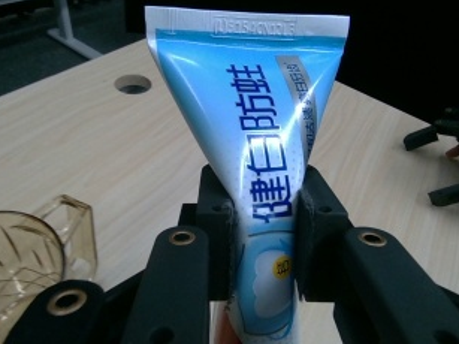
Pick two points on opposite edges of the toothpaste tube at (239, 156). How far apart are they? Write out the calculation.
Physical size ≈ 8.7 cm
Edge pixels: (231, 321), (247, 12)
Size in pixels = √((247 - 231)² + (321 - 12)²) = 309 px
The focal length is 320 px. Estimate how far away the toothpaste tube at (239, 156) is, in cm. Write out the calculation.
Distance = focal length × physical size / size in pixels = 320 × 8.7 / 309 = 9.0 cm
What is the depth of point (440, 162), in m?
0.440
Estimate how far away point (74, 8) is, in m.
2.047
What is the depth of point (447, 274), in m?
0.314
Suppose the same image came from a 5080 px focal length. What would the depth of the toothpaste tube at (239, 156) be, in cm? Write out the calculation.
Distance = focal length × physical size / size in pixels = 5080 × 8.7 / 309 = 143.0 cm
